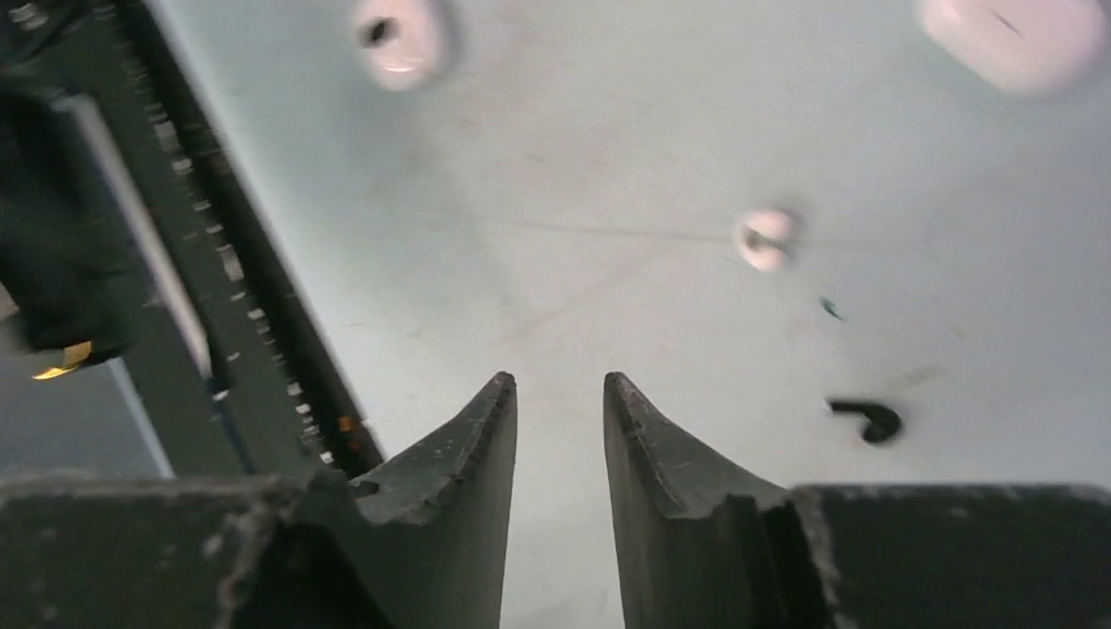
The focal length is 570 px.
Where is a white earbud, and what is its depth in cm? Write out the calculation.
Location: (398, 25)
Opposite edges: (357, 45), (447, 45)
Apparent size = 447 − 357 = 90 px
Physical size ≈ 4.9 cm
Distance from the camera = focal length × physical size / apparent size = 570 × 4.9 / 90 = 31.0 cm
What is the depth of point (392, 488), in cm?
7.5
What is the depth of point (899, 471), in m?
0.252
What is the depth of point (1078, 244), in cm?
22.9
